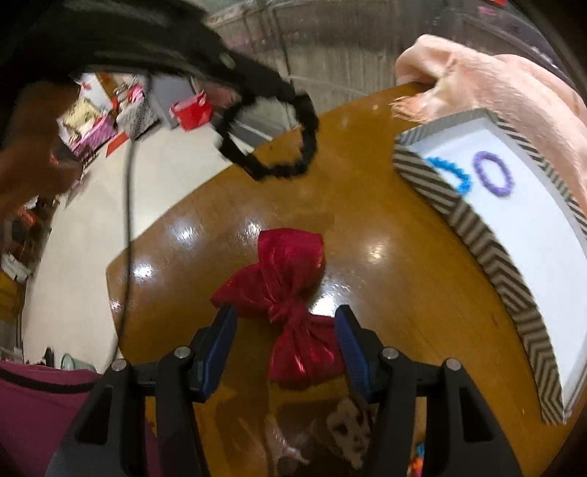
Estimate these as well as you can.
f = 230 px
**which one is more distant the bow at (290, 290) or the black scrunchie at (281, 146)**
the black scrunchie

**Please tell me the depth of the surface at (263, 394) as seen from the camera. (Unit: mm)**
128 millimeters

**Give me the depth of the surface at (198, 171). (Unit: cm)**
161.0 centimeters

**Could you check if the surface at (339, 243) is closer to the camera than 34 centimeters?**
yes

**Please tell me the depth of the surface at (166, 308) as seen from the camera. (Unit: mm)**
174 millimeters

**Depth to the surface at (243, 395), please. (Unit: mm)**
130 millimeters

